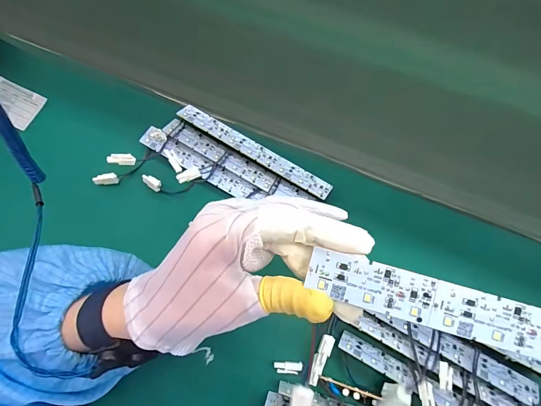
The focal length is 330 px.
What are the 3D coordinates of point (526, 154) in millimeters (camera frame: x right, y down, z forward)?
(323, -62, 417)

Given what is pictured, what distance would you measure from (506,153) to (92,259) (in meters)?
0.490

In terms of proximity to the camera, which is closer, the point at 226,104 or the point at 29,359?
the point at 29,359

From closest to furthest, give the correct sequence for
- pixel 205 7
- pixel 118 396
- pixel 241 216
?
pixel 241 216 → pixel 118 396 → pixel 205 7

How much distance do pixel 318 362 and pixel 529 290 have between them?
21.4cm

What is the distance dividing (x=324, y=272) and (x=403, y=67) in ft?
1.496

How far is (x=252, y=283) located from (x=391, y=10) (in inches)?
20.70

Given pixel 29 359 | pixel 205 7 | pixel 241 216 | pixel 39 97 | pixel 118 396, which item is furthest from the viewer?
pixel 205 7

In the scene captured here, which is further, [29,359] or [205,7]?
[205,7]

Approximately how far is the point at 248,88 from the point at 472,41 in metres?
0.334

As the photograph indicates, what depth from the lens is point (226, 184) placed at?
362 mm

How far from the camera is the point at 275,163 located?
0.356 metres

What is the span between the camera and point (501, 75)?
0.454 metres

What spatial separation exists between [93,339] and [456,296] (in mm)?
212

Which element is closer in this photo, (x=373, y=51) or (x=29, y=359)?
(x=29, y=359)

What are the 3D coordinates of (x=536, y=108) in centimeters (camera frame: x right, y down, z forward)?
(33.6, -11.9, 41.8)

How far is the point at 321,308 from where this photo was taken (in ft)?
0.521

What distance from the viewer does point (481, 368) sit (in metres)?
0.294

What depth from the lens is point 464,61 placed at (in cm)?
48.1

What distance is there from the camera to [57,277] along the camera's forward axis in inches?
9.16

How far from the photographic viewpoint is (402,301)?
16.7cm

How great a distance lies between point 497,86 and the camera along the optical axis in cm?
45.2

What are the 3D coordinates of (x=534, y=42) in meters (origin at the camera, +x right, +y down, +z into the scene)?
(0.354, -0.215, 0.443)
